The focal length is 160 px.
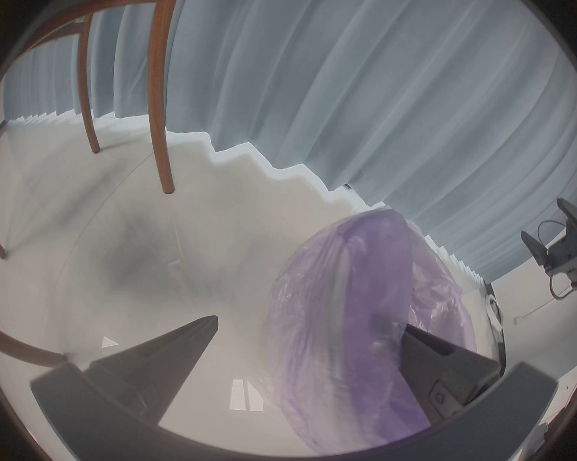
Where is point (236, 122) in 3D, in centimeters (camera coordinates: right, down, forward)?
(-15.2, -31.9, 42.1)

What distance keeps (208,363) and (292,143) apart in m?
0.539

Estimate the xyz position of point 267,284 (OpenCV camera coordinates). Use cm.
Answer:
(-4.2, 10.8, 32.0)

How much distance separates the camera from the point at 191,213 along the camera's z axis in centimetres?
33.5

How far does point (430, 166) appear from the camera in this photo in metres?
0.484

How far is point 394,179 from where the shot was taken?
0.487 m

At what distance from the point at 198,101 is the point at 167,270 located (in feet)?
1.537

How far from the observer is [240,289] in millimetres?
292

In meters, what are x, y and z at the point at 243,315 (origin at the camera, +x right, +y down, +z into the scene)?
(-0.082, 0.152, 0.267)

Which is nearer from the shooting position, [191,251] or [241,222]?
[191,251]

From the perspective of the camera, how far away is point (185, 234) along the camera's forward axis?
11.97 inches

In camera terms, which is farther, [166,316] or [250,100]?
[250,100]

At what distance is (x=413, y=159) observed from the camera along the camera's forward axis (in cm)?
41.7

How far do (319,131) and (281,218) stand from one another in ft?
1.032

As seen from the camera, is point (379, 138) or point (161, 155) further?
point (379, 138)

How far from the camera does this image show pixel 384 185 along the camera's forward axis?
52.0 cm

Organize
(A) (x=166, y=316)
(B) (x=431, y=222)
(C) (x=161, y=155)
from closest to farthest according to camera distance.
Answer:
1. (A) (x=166, y=316)
2. (C) (x=161, y=155)
3. (B) (x=431, y=222)

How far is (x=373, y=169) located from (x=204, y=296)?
0.623 meters

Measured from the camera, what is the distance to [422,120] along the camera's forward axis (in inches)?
13.75

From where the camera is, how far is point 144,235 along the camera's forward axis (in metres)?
0.264

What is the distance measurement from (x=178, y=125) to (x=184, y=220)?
0.339 meters

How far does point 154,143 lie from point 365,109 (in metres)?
0.506

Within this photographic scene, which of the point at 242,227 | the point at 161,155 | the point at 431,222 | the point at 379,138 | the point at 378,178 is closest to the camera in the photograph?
the point at 161,155
